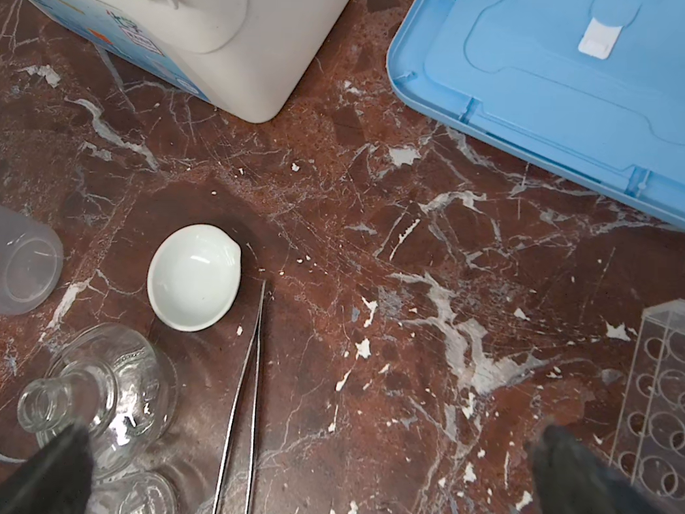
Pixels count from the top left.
Going by the picture from the wrist, should the gripper shift up or shift down to point at the blue lid?
Up.
Distance of the little white dish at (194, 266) from the lens?
0.303 metres.
please estimate depth for the blue lid
0.294 metres.
Give the horizontal offset in the image from the fingertips to the blue lid.
0.225 metres to the right.
Whether the little white dish is to the gripper's right.
No.
